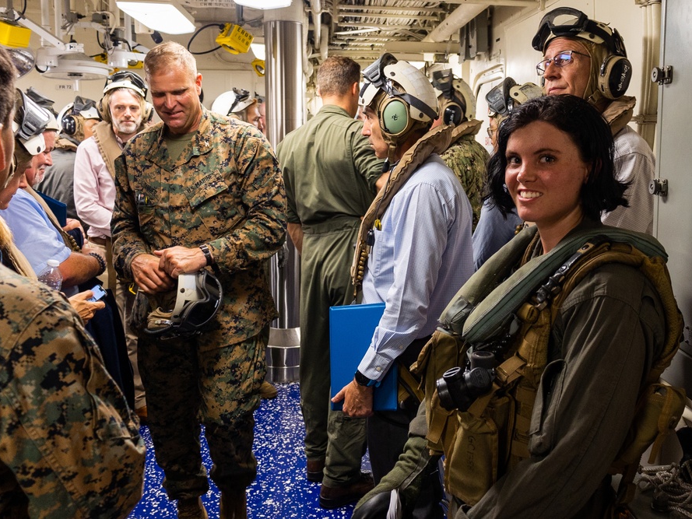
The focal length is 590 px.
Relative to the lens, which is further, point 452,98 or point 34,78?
point 34,78

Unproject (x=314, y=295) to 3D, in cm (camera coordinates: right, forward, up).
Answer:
(-16, 315, -19)

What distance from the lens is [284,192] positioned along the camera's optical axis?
8.40 feet

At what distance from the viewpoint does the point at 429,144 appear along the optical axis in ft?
7.08

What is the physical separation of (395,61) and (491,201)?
87cm

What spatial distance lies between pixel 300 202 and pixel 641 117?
1763 mm

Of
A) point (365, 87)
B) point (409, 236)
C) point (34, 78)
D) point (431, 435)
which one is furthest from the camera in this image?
point (34, 78)

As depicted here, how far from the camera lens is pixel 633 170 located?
6.56 feet

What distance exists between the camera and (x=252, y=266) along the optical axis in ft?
8.28

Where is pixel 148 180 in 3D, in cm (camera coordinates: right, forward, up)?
(-82, 248, 33)

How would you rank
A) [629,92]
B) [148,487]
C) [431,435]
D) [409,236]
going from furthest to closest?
[629,92] > [148,487] > [409,236] > [431,435]

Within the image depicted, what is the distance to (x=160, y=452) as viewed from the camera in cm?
254

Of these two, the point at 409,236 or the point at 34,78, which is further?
the point at 34,78

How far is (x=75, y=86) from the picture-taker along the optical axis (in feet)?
22.4

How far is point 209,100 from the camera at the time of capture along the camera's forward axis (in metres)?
10.6

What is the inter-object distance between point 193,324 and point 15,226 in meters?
0.87

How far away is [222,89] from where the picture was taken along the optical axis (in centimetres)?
1036

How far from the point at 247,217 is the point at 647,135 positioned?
196cm

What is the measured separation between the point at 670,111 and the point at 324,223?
70.7 inches

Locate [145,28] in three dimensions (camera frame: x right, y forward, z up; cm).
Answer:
(-217, 647, 250)

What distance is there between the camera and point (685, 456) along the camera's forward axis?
1.56 meters

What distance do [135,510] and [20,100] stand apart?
1879 mm

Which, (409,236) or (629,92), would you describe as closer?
(409,236)
